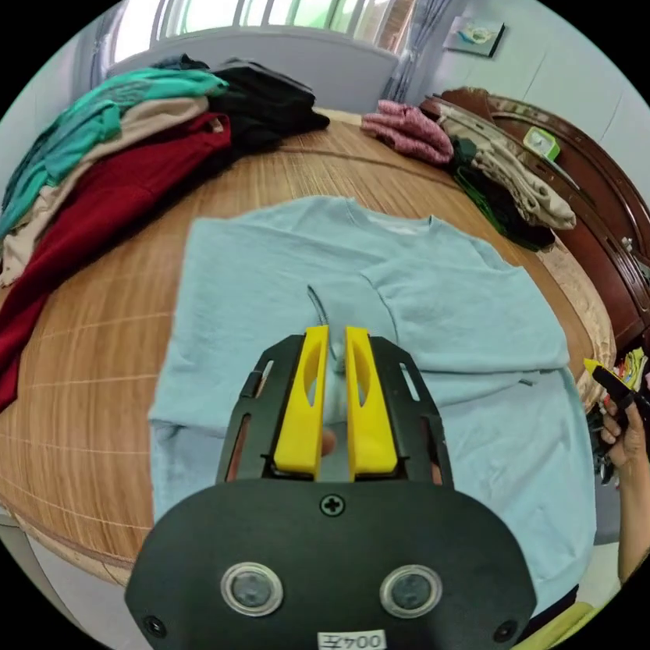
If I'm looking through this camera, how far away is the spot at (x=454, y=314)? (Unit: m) 0.330 metres.
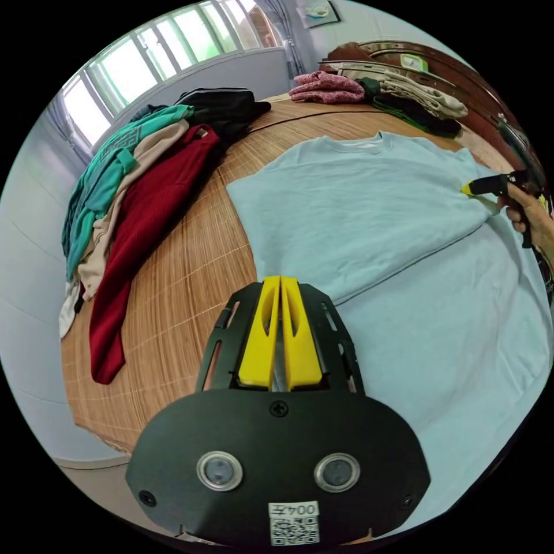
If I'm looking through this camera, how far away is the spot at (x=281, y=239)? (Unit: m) 0.234 metres.
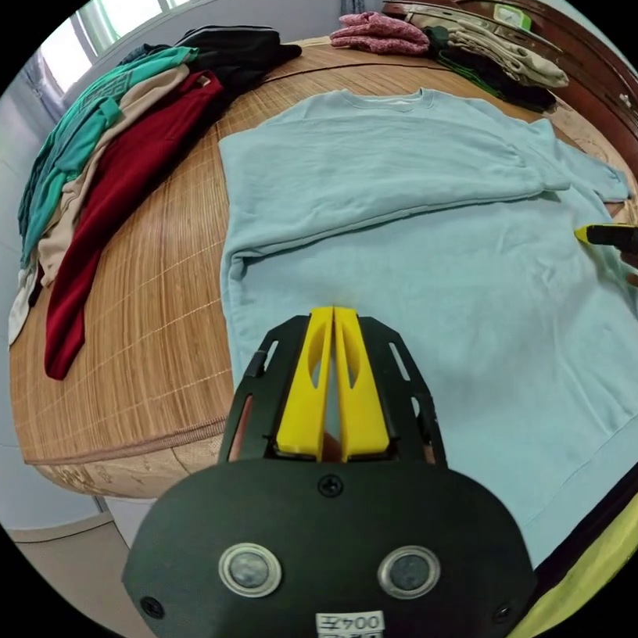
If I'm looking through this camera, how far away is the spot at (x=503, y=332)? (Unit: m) 0.184 metres.
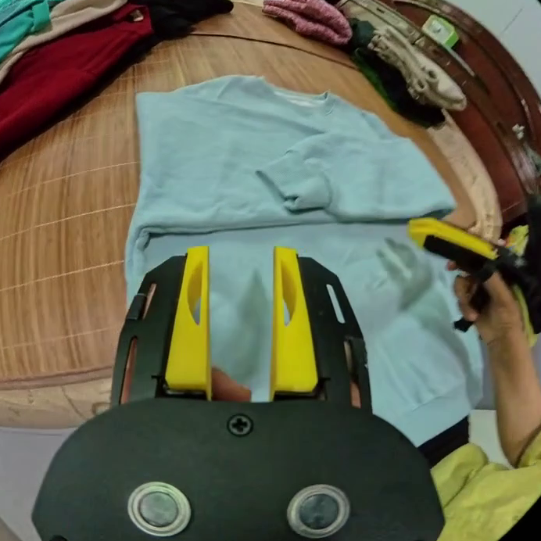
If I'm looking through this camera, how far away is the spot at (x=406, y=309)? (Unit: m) 0.409 metres.
